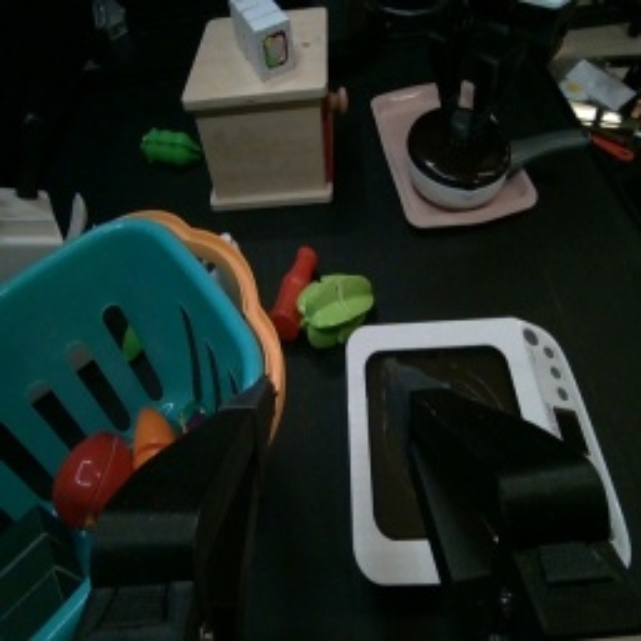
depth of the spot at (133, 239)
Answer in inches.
10.2 inches

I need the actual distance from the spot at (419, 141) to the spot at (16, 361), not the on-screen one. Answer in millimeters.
370 millimeters

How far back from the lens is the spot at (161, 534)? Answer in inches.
2.7 inches

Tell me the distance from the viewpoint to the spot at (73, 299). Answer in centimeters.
25.9 centimeters

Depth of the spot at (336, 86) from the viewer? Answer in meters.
0.550 meters

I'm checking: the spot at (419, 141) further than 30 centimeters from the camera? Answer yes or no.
yes

